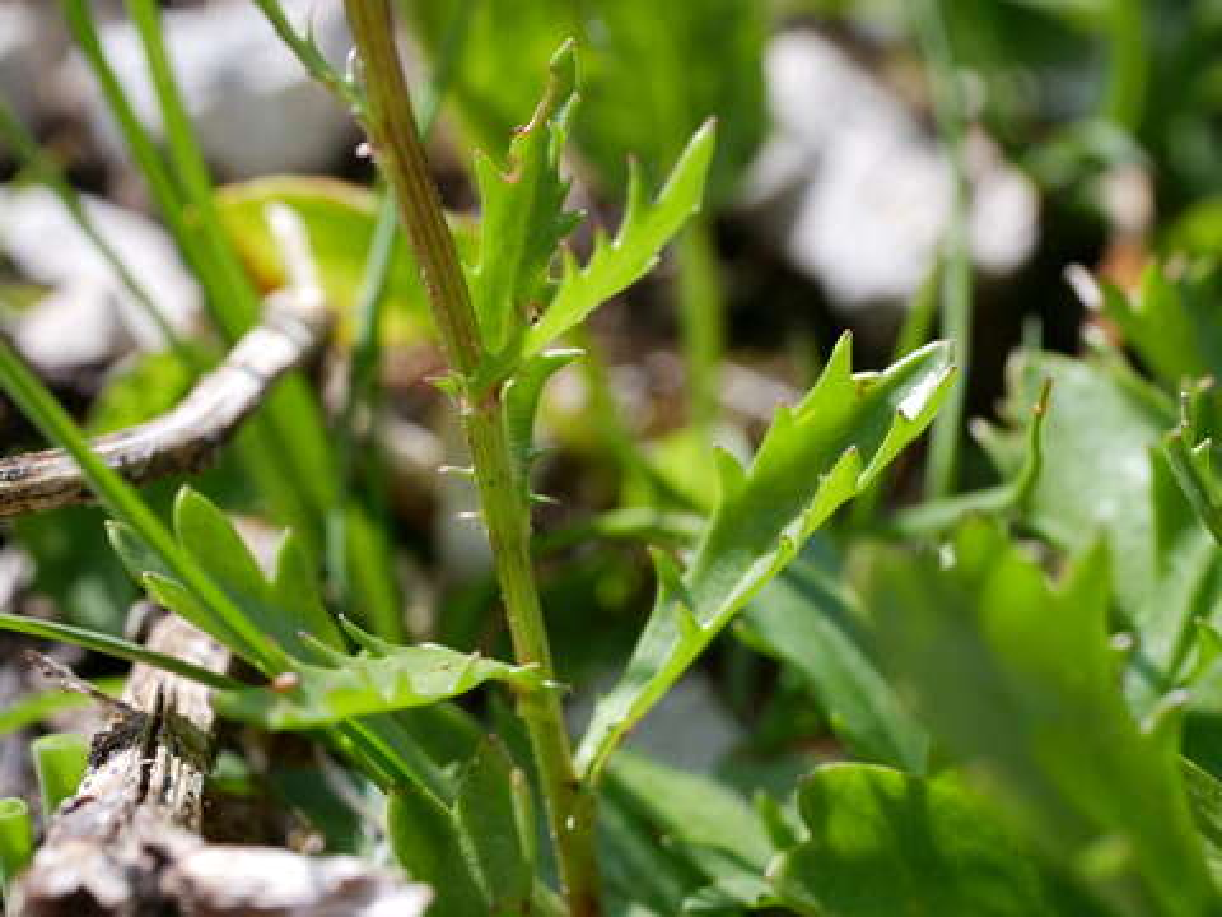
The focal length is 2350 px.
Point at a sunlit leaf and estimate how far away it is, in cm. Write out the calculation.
Position in the image: (367, 683)
Edge pixels: (215, 701), (533, 668)
Size in the image = sqrt((533 - 215)^2 + (701 - 668)^2) = 320 px
Real size ≈ 1.7 cm
Depth = focal length * real size / size in the image = 2350 * 1.7 / 320 = 12.5 cm
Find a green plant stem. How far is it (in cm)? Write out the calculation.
Position in the image: (701, 322)
Edge pixels: (698, 215), (706, 436)
Size in the image = sqrt((706 - 698)^2 + (436 - 215)^2) = 221 px
Real size ≈ 1.9 cm
Depth = focal length * real size / size in the image = 2350 * 1.9 / 221 = 20.2 cm
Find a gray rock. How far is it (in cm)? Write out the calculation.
Position in the image: (871, 182)
Edge pixels: (770, 105), (1004, 273)
Size in the image = sqrt((1004 - 770)^2 + (273 - 105)^2) = 288 px
Real size ≈ 2.9 cm
Depth = focal length * real size / size in the image = 2350 * 2.9 / 288 = 23.7 cm
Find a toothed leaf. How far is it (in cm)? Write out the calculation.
Position in the image: (772, 518)
Edge pixels: (579, 762), (930, 345)
Size in the image = sqrt((930 - 579)^2 + (762 - 345)^2) = 545 px
Real size ≈ 3.2 cm
Depth = focal length * real size / size in the image = 2350 * 3.2 / 545 = 13.8 cm
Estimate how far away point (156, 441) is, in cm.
14.8
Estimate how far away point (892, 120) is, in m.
0.245
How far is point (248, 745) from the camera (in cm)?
16.3
